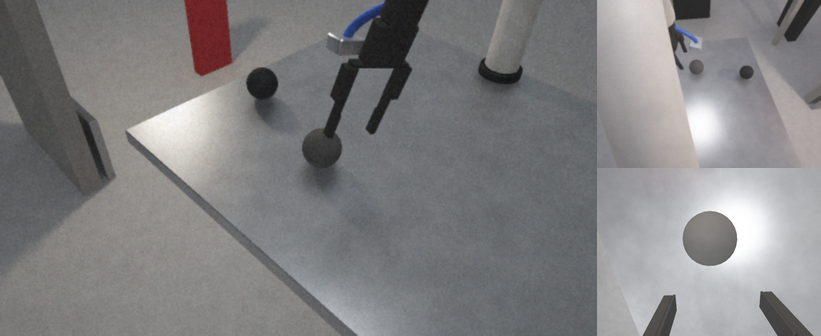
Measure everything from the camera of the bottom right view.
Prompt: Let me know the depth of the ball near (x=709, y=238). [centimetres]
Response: 13.2

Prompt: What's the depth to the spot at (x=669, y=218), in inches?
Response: 8.2

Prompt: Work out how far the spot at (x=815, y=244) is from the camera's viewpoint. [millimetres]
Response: 173

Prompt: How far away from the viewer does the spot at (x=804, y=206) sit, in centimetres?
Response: 16.9

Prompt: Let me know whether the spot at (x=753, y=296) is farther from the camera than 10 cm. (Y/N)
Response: Y

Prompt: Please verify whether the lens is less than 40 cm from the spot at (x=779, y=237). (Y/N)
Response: Y

